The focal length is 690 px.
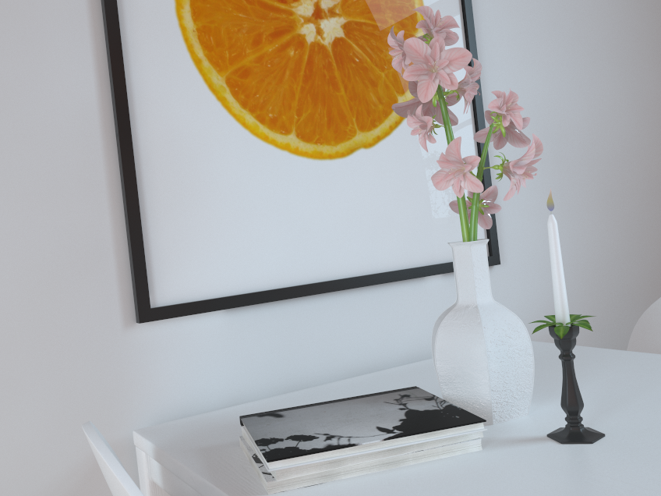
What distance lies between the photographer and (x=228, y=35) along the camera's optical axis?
1.20m

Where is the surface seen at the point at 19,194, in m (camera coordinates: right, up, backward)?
(-0.47, 0.08, -1.02)

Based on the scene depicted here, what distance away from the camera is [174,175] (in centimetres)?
114

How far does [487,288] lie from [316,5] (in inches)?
26.2

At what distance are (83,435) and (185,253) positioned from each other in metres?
0.32

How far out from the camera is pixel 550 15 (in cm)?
166

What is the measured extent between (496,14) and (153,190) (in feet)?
2.98

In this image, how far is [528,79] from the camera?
1609 millimetres

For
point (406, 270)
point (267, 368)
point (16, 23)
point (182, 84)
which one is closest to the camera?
point (16, 23)

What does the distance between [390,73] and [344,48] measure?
12 centimetres

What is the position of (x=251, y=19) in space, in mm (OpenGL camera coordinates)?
(-142, 410, -1225)

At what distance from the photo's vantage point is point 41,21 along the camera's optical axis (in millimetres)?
1044

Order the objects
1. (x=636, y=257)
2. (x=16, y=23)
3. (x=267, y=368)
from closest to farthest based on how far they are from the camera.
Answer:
(x=16, y=23), (x=267, y=368), (x=636, y=257)

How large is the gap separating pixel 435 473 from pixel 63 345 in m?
0.60

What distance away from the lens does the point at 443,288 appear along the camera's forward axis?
1.45 metres

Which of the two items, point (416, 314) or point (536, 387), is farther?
point (416, 314)

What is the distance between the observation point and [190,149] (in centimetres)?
116

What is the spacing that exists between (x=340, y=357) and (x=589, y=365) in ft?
1.43

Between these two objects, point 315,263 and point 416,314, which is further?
point 416,314

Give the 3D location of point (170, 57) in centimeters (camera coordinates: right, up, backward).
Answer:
(-27, 32, -114)

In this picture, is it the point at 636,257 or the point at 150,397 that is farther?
the point at 636,257

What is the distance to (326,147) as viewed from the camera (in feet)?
4.26

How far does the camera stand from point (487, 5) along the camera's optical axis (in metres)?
1.55
